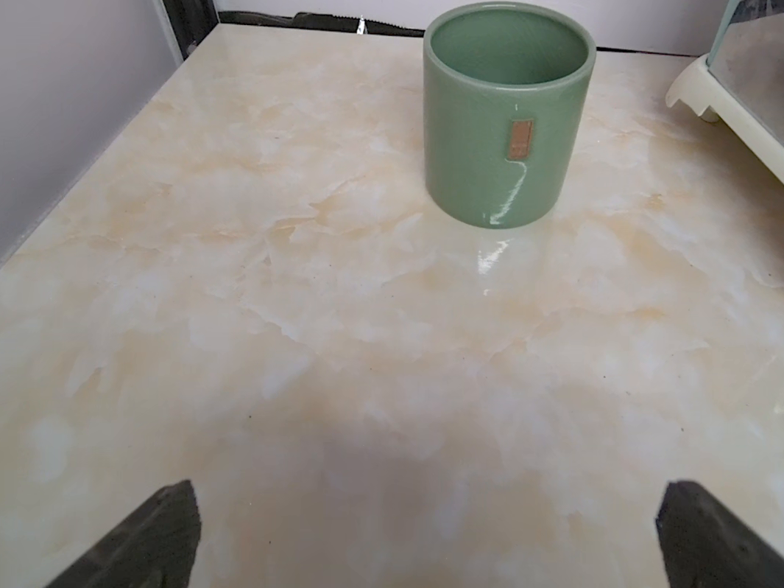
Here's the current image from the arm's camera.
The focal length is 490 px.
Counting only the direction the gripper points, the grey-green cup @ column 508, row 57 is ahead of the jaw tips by 8.3 in.
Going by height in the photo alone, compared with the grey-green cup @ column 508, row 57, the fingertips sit lower.
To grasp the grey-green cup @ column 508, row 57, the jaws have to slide right.
